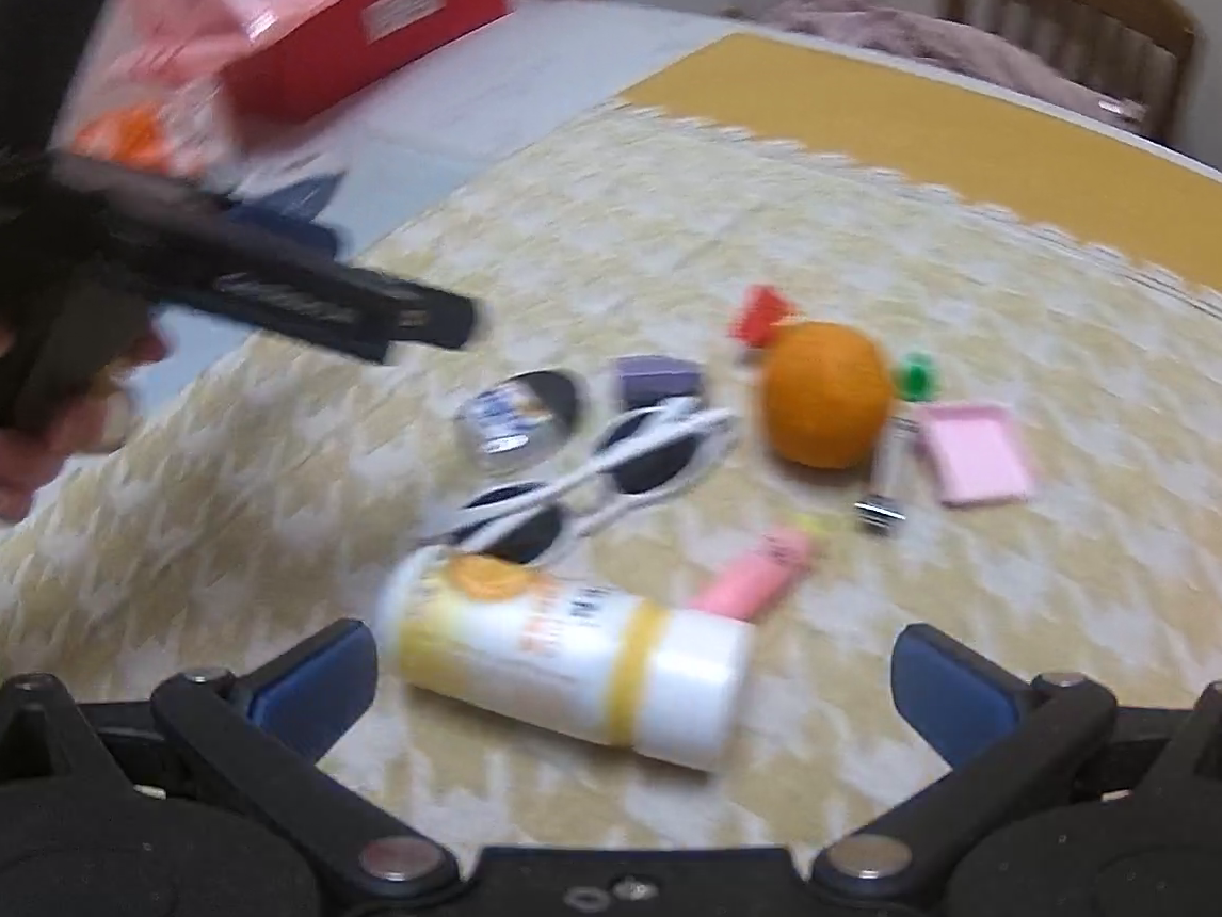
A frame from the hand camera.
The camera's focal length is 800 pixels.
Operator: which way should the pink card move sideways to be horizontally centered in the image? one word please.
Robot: left
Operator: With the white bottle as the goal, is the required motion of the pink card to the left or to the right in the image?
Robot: left
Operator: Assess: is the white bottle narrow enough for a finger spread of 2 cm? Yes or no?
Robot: no
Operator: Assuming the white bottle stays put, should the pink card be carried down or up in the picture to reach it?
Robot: down
